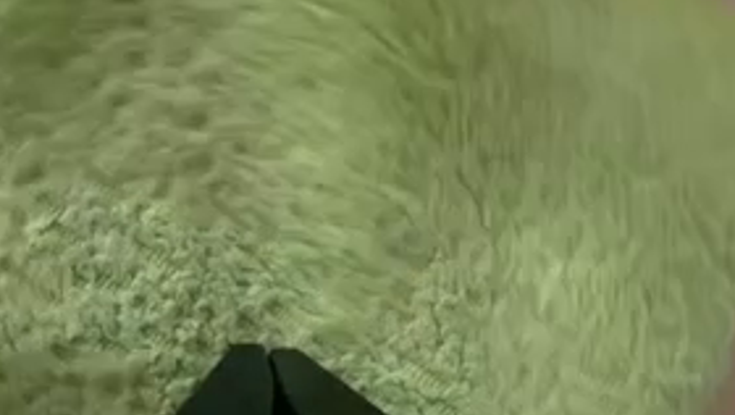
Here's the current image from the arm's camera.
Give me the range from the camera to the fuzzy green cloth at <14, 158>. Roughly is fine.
approximately 98 millimeters
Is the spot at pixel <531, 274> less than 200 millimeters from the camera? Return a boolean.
true
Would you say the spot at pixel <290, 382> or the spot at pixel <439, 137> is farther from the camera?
the spot at pixel <439, 137>
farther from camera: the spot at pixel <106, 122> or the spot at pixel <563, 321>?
the spot at pixel <563, 321>
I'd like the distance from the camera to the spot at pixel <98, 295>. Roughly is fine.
approximately 99 millimeters
